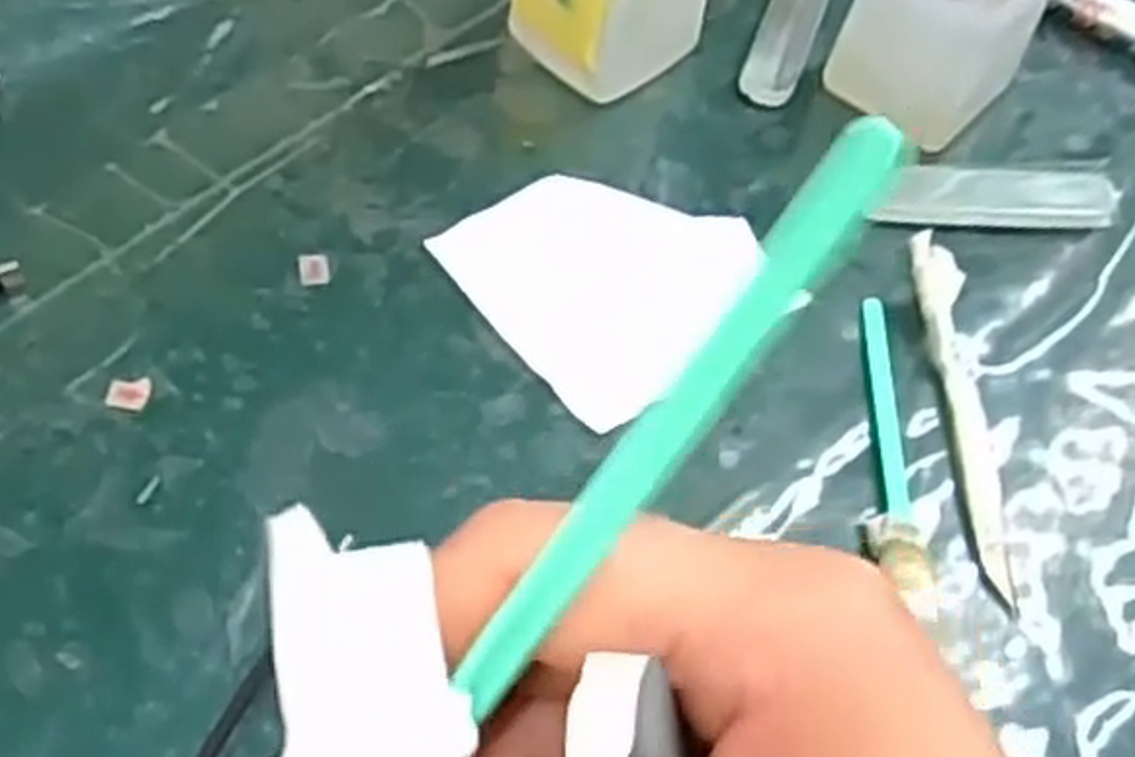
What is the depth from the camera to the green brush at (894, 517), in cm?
38.4
